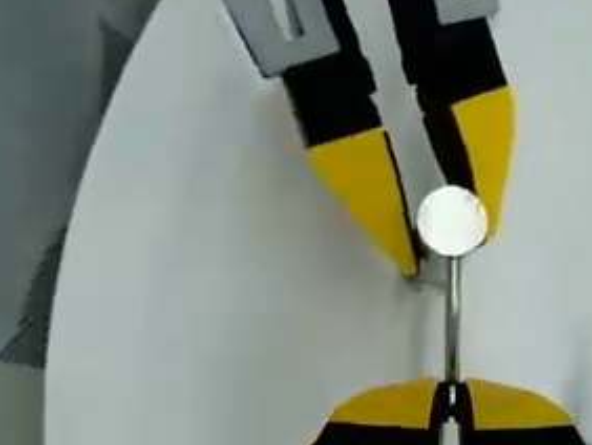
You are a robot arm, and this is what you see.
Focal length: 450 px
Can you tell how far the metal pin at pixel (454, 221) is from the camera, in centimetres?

11.4

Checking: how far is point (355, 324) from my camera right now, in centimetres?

17.2

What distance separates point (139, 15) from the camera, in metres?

0.262

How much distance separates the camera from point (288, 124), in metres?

0.202

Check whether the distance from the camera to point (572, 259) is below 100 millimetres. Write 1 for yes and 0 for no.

0

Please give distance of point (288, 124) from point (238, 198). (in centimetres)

4.1

